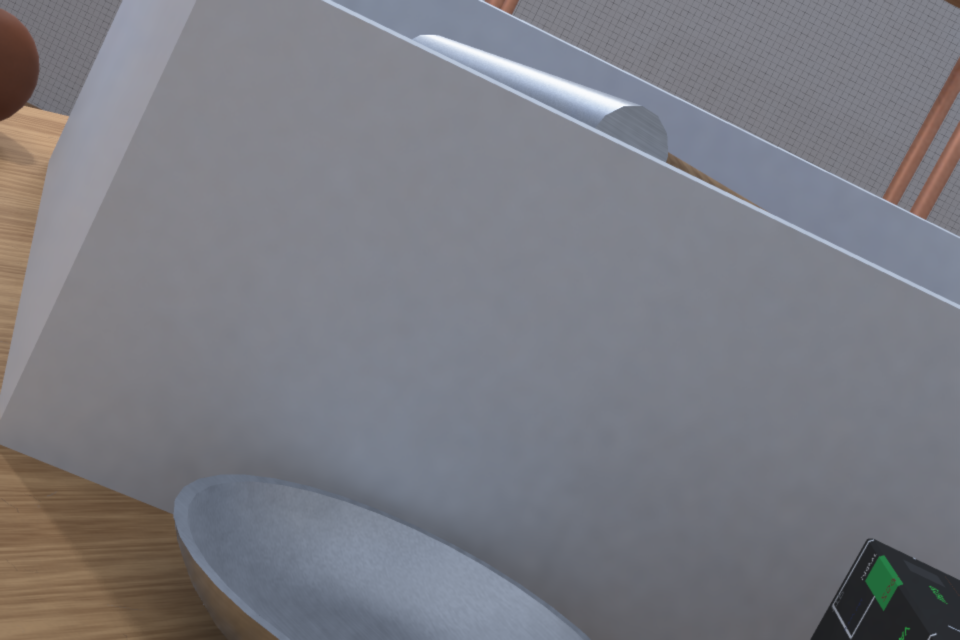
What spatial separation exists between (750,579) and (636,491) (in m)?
0.038

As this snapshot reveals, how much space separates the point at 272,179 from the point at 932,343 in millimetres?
161

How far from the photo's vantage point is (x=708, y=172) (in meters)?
0.772

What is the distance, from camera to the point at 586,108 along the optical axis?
21.31 inches

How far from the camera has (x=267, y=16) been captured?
441mm

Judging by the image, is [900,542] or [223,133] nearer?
[223,133]

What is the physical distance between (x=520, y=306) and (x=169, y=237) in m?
0.081

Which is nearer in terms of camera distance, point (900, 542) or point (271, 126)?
point (271, 126)

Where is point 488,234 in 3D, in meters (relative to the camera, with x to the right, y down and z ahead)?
(0.002, -0.019, 0.462)

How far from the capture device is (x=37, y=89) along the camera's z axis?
424.3cm

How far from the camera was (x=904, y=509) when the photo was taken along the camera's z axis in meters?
0.498

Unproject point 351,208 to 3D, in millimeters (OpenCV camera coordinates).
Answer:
(-28, -25, 456)

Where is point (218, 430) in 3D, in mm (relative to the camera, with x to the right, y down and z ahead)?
(-59, 25, 465)

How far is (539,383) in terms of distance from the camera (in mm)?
474

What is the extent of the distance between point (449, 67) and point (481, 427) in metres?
0.084

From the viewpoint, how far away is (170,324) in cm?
45.7

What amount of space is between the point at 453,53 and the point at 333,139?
160 millimetres

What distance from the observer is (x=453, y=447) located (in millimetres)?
475

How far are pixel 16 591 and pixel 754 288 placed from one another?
0.183 m

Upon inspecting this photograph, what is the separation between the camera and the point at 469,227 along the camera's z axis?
0.461 m
